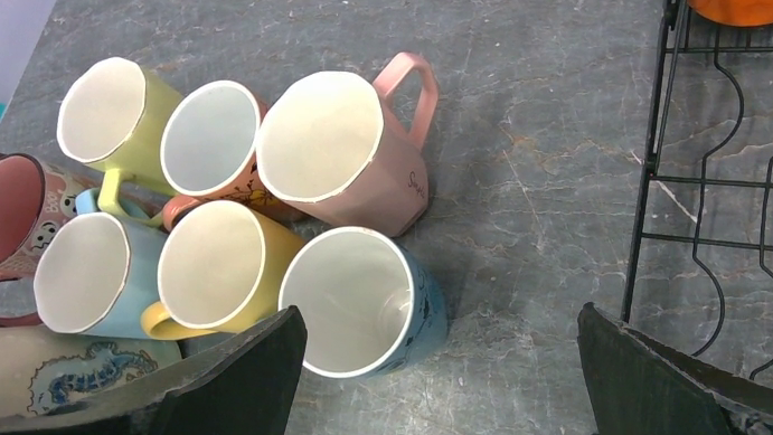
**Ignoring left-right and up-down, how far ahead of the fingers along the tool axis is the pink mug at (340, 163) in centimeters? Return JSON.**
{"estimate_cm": 17.1}

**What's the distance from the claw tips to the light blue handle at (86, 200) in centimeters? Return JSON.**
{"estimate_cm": 32.6}

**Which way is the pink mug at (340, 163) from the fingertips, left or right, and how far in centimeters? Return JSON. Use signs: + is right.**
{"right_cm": -6.7}

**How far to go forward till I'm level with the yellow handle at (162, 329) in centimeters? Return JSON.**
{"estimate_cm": 8.6}

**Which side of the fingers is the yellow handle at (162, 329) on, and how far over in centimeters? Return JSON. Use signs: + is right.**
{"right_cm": -18.6}

